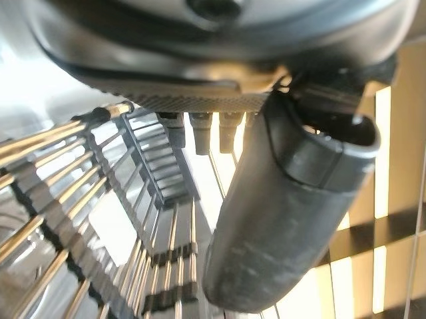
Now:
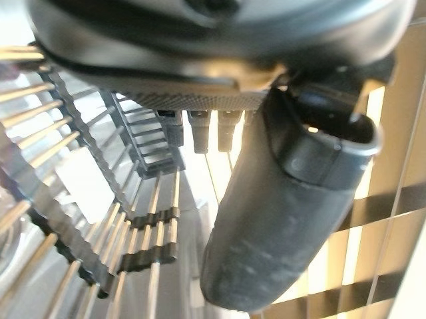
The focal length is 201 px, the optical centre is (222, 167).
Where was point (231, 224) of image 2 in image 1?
on the gripper
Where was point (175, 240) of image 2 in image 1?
[195, 278]
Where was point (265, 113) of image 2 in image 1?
on the gripper
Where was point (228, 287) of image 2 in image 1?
on the gripper
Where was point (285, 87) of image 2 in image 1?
on the gripper
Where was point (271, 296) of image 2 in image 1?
on the gripper
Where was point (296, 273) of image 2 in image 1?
on the gripper
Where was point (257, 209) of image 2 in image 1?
on the gripper
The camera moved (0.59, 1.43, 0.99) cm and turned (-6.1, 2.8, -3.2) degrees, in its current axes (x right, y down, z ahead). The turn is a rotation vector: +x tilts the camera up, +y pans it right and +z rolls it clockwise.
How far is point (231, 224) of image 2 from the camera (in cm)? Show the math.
Match in image 1: it moves with the camera, so can't triangulate
Estimated depth ≈ 6.7 cm
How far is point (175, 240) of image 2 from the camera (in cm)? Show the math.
Match in image 1: (195, 278)
Lens distortion: small
Without the rotation = (195, 278) rotated by (6.1, -2.8, 3.2) degrees = (181, 250)
Disparity in y = 250 - 240 = 10 px
Pixels from centre = 250 - 167 = 83 px
Depth = (focal length * move down - pixels from centre * move ahead) / disparity = (201 * 1.43 - 83 * 0.99) / 10 = (287.43 - 82.17) / 10 = 205.26 / 10 = 20.5 cm
